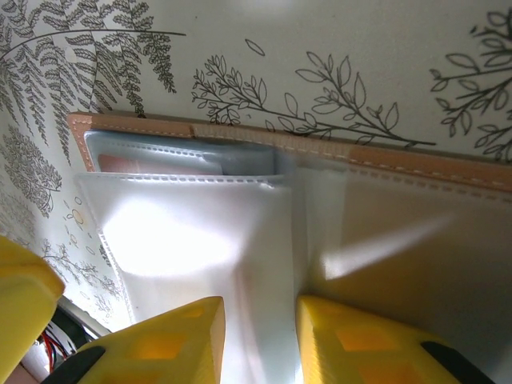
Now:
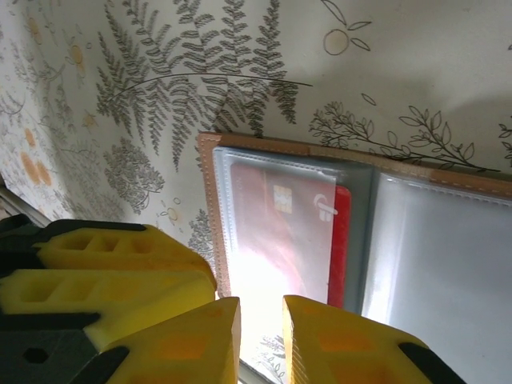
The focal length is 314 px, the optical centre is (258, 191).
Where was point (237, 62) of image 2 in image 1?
[97, 10]
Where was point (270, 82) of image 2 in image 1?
[138, 34]
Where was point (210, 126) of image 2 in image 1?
[89, 104]
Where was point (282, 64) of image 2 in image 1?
[146, 7]
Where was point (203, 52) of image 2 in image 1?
[59, 1]
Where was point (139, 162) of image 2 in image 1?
[33, 155]
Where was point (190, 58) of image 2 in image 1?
[47, 10]
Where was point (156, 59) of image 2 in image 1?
[14, 17]
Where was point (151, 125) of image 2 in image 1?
[32, 107]
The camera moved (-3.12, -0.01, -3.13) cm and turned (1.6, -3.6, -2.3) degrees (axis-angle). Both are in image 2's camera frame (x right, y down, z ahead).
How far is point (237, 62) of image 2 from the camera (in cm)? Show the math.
Same point in image 1: (97, 10)
Lens distortion: small
Corrected for the turn = (97, 10) rotated by (-1.6, 3.6, 2.3) degrees = (130, 21)
Parallax in x = 130 - 237 = -107 px
Pixels from centre = 130 - 258 = -128 px
Depth = (focal length × move right - pixels from centre × move ahead) / parallax = (314 × (-3.12) - (-128) × (-3.13)) / (-107) = (-979.68 - 400.64) / (-107) = -1380.32 / (-107) = 12.9 cm
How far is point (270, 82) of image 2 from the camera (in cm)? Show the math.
Same point in image 1: (138, 34)
Lens distortion: small
Corrected for the turn = (138, 34) rotated by (-1.6, 3.6, 2.3) degrees = (167, 44)
Parallax in x = 167 - 270 = -103 px
Pixels from centre = 167 - 258 = -91 px
Depth = (focal length × move right - pixels from centre × move ahead) / parallax = (314 × (-3.12) - (-91) × (-3.13)) / (-103) = (-979.68 - 284.83) / (-103) = -1264.51 / (-103) = 12.3 cm
